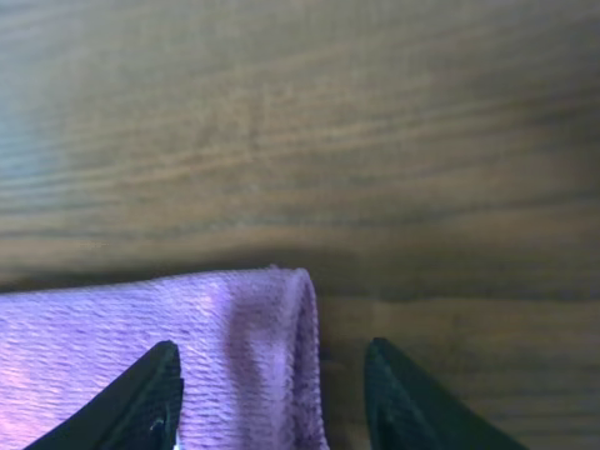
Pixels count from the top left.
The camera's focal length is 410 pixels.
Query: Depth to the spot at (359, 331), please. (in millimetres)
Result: 132 millimetres
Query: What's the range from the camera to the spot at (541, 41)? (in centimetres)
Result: 14.9 centimetres
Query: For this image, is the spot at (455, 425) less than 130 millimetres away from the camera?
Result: yes
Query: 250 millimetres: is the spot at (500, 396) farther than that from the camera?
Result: no
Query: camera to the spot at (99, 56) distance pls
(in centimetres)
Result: 20.9 centimetres
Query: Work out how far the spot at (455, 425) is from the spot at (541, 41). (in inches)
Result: 5.7 inches
